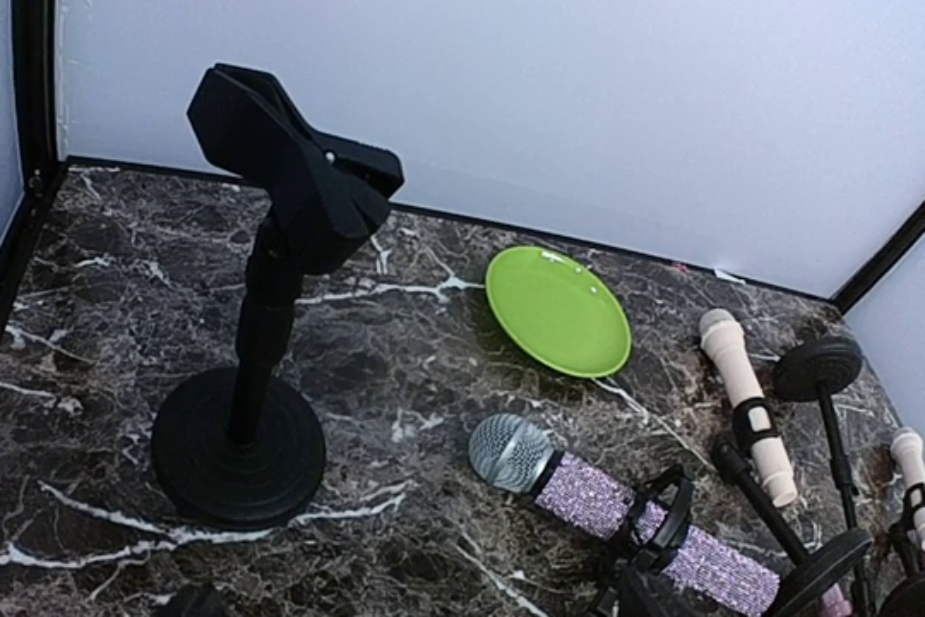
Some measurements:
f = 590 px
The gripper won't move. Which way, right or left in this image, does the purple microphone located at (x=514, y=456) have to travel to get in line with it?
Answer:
left
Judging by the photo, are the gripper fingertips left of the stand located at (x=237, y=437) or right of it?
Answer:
right
